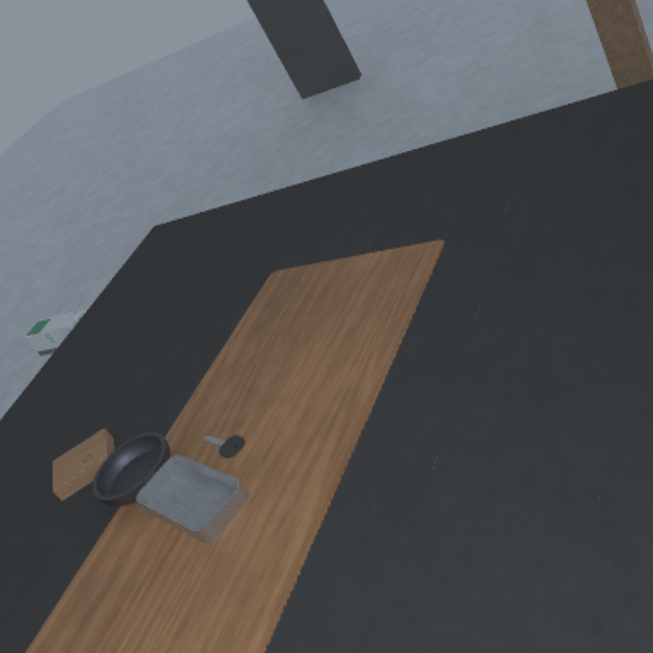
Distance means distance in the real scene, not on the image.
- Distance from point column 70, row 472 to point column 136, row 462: 0.08 m
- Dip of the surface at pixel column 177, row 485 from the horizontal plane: 1 degree
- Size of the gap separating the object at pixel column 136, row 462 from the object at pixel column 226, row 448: 0.04 m
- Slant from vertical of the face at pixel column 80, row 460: 87 degrees
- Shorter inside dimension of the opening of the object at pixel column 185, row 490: 0.05 m
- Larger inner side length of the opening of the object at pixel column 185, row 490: 0.11 m
